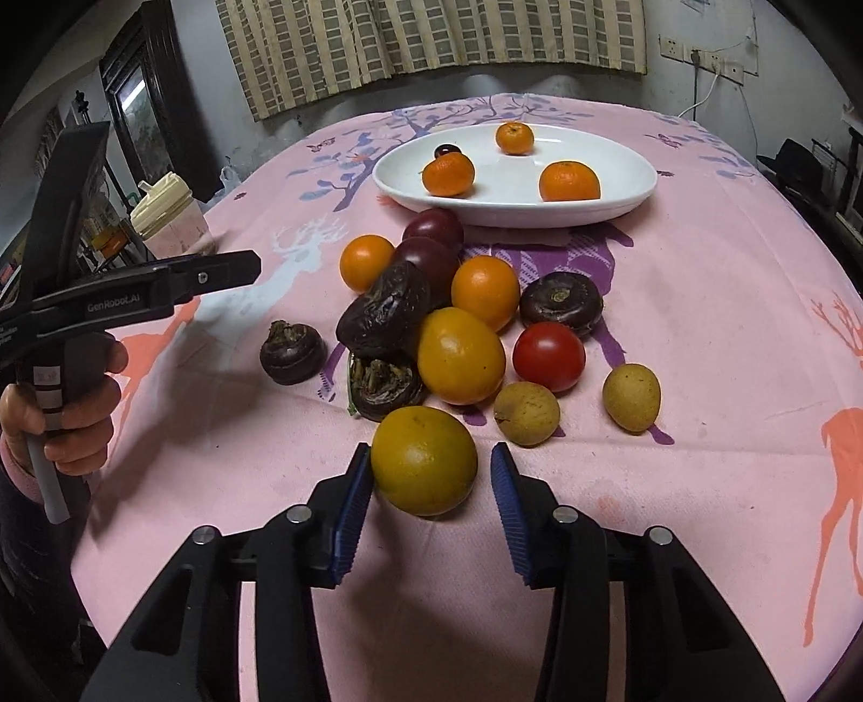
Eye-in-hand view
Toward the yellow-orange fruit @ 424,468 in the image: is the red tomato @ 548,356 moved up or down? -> Down
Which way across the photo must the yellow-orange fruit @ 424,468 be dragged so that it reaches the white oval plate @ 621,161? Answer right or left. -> Right
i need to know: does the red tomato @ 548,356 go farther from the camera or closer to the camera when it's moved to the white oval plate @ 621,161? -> Farther
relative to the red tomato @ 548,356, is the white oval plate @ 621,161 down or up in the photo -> Up
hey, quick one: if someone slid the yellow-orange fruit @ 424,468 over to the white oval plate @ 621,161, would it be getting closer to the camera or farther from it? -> Farther
